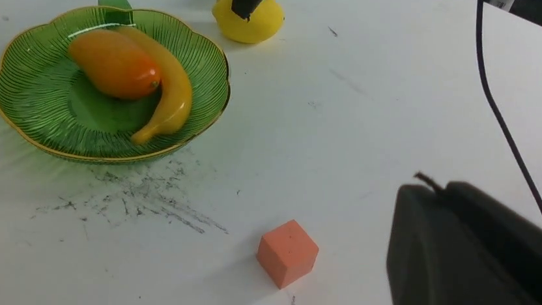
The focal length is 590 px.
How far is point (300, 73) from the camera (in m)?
0.75
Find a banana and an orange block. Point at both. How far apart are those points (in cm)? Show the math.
Banana: at (169, 118), depth: about 59.2 cm
Orange block: at (288, 250), depth: about 49.3 cm
Gap across the image: about 14.9 cm
Depth gap = 59.2 - 49.3 = 9.9 cm
Straight-line distance = sqrt(gap across the image^2 + depth gap^2) = sqrt(14.9^2 + 9.9^2) = 17.9 cm
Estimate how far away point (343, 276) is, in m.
0.53
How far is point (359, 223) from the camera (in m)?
0.58
